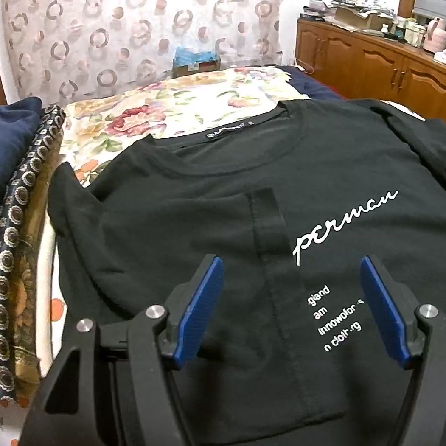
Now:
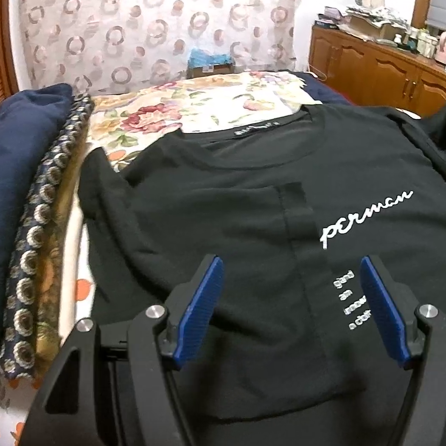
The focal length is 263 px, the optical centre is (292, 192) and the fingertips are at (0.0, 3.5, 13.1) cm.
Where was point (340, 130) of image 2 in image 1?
[319, 127]
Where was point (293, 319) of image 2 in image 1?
[263, 343]
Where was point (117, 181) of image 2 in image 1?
[84, 197]
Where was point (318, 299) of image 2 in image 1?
[290, 320]
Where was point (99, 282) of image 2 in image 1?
[69, 304]
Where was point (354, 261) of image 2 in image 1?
[331, 273]
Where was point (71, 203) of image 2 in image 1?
[42, 221]
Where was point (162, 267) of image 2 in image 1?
[128, 288]
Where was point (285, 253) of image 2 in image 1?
[255, 268]
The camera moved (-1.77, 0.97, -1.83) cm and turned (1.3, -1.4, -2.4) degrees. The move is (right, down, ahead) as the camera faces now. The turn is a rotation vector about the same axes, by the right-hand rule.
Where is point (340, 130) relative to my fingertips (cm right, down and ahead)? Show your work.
Match in image 1: (319, 127)
Lens distortion: too large to triangulate
Depth: about 33.4 cm
Right of the camera: about 6.2 cm
Down from the camera: about -8.1 cm
Offset = (right, down, depth) - fingertips = (6.2, -8.1, 33.4) - (0.0, 3.5, 13.1) = (6.2, -11.6, 20.3) cm
Would closing now pinch that exact spot? no
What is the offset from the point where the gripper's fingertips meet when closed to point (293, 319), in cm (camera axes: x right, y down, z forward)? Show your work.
Match in image 1: (263, 343)
Lens distortion: too large to triangulate
Depth: about 14.8 cm
Right of the camera: about 0.1 cm
Down from the camera: about 7.8 cm
Offset = (right, down, depth) - fingertips = (0.1, 7.8, 14.8) - (0.0, 3.5, 13.1) = (0.1, 4.3, 1.7) cm
Would closing now pinch that exact spot? no
